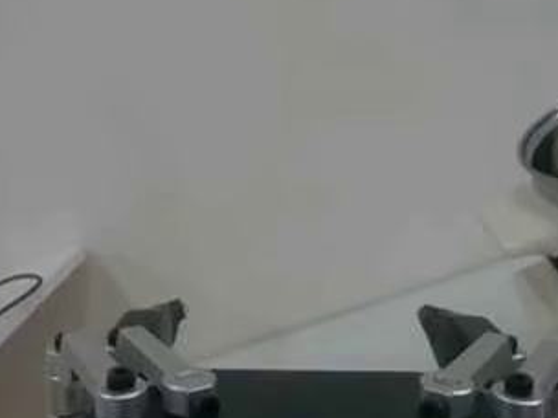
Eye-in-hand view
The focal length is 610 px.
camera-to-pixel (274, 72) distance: 27.8 inches
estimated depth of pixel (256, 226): 30.1 inches
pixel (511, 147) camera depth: 27.8 inches
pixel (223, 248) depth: 30.6 inches
